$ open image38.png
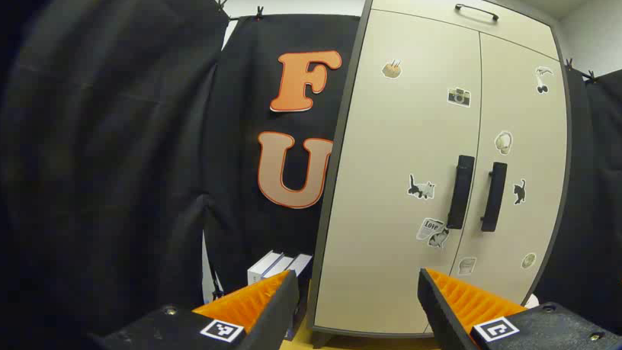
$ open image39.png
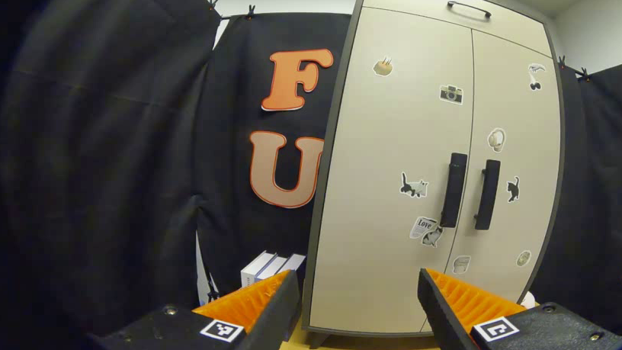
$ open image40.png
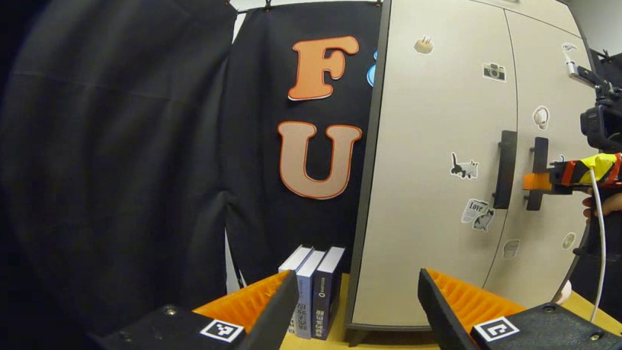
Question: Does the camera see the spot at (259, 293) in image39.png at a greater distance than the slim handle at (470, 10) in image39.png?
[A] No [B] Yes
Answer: A

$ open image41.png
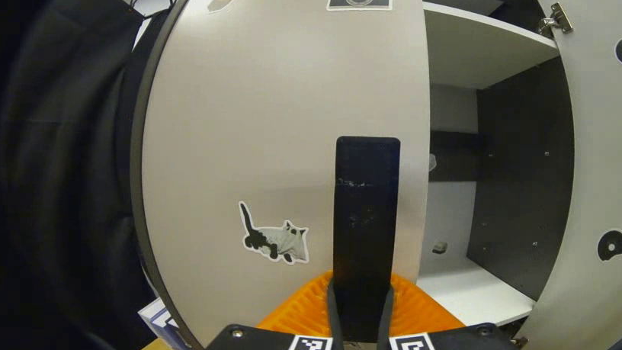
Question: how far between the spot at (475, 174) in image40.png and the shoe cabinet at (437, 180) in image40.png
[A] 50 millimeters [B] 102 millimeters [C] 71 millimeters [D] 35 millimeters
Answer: C

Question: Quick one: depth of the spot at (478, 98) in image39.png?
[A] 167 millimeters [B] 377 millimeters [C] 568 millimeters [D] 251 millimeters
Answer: B

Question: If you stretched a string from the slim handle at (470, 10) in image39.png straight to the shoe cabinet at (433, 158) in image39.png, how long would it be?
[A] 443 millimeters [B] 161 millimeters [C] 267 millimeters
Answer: A

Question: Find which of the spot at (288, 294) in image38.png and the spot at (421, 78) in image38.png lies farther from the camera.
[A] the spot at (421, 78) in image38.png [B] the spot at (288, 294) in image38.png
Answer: A

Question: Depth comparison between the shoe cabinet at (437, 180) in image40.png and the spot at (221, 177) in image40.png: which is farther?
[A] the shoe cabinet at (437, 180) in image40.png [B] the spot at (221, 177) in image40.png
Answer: B

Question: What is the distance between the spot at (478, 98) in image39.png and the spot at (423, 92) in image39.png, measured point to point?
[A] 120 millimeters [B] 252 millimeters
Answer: A

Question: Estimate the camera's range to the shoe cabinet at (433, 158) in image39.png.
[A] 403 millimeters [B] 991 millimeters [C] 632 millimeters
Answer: A

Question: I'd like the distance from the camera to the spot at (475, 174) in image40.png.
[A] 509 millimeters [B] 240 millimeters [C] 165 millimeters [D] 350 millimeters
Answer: D

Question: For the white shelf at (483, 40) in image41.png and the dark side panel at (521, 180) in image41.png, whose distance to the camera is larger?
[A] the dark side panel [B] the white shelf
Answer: A

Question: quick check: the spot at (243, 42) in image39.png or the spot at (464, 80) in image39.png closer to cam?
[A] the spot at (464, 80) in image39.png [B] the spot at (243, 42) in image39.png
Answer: A

